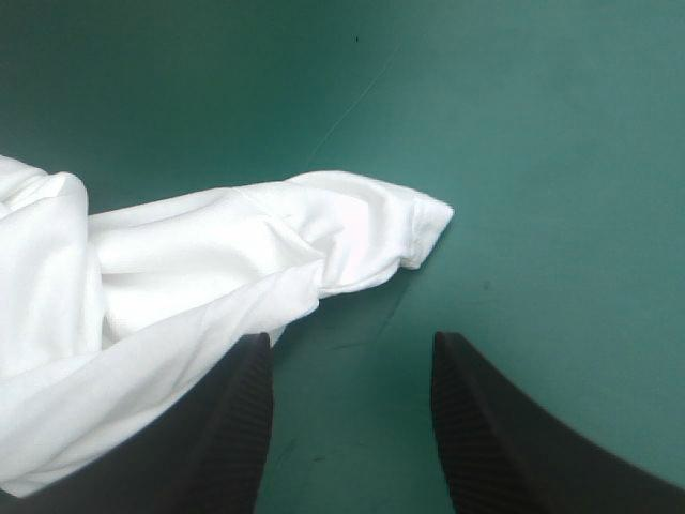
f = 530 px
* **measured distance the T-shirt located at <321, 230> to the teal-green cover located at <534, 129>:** 0.113 m
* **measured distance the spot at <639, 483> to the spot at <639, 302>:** 0.183 m
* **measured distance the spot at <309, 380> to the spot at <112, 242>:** 0.103 m
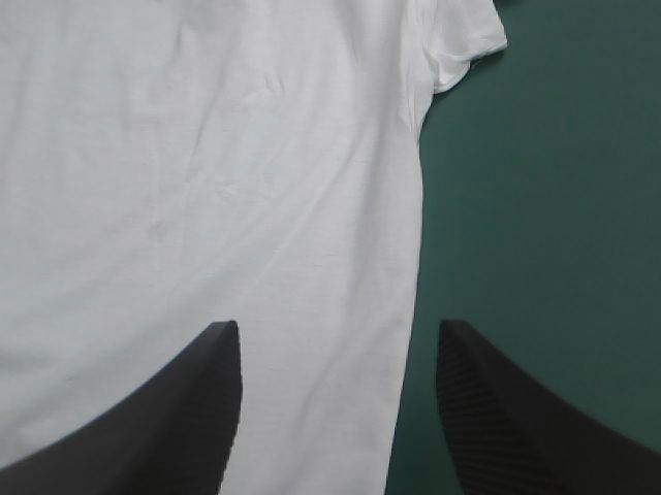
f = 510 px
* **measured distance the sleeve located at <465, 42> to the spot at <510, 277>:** 0.153 m
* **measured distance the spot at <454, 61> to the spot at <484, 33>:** 0.026 m
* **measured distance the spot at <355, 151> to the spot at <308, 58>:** 0.076 m
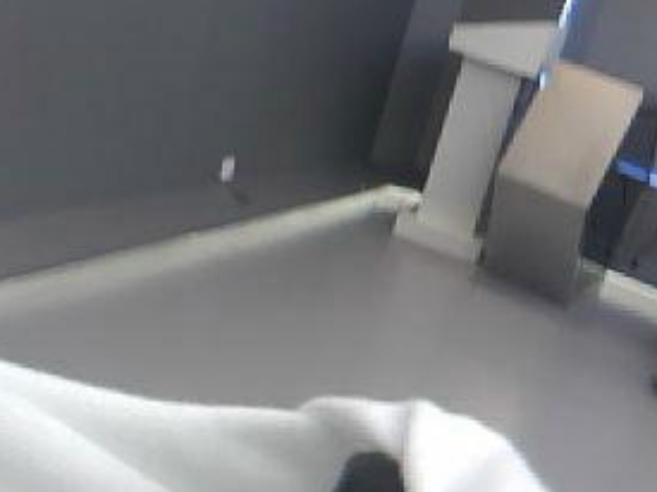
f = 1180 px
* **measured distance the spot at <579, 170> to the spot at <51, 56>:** 2.316 m
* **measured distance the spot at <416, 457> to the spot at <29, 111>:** 3.662 m
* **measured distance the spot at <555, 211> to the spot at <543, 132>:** 0.344 m
